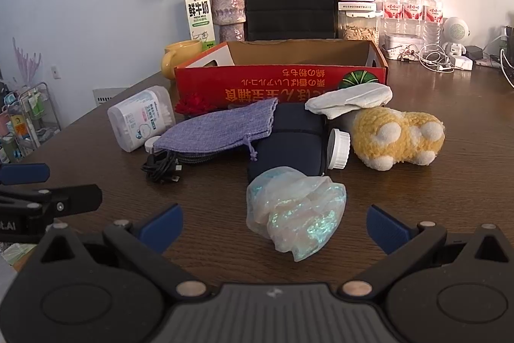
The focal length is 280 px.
<question>How wide is the iridescent plastic wrap at x=297, y=210, for grasping purposes?
A: 0.008m B: 0.016m C: 0.066m D: 0.033m</question>
<answer>C</answer>
<question>Give the depth of the cardboard box at x=240, y=73 relative to the camera.
A: 0.185m B: 0.401m</question>
<answer>B</answer>
